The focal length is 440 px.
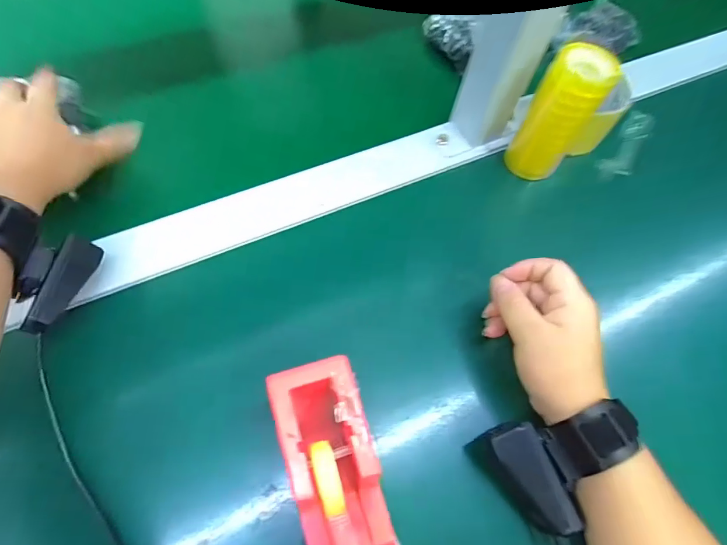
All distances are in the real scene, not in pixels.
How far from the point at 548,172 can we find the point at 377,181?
0.550ft

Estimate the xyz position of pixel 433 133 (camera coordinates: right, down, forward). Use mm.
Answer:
(71, -141, 442)

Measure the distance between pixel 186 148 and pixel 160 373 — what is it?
1.103 ft

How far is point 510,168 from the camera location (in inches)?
16.93

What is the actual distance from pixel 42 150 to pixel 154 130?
0.883 feet

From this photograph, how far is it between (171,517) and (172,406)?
0.080 meters

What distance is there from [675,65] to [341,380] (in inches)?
22.40

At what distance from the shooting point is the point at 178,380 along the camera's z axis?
0.359 metres

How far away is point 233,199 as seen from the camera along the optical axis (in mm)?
385

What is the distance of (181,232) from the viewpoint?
36.4cm

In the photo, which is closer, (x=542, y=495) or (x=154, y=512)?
(x=542, y=495)

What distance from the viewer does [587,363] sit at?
279 millimetres

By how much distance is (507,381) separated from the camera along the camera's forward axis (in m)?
0.333

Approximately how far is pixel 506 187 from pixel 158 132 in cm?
43.2

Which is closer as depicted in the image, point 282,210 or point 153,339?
point 153,339

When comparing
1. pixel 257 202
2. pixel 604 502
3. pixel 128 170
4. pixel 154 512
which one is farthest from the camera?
pixel 128 170

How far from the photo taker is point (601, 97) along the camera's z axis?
1.118 feet

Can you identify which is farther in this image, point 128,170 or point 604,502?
point 128,170

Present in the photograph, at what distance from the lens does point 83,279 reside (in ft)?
1.063

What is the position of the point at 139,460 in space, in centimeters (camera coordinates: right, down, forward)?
(-17.1, 14.4, 33.2)

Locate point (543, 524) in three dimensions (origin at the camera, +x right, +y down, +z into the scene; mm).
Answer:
(113, 158, 273)

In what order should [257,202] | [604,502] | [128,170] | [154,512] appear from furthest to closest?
[128,170] → [257,202] → [154,512] → [604,502]

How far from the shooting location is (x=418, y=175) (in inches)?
16.14
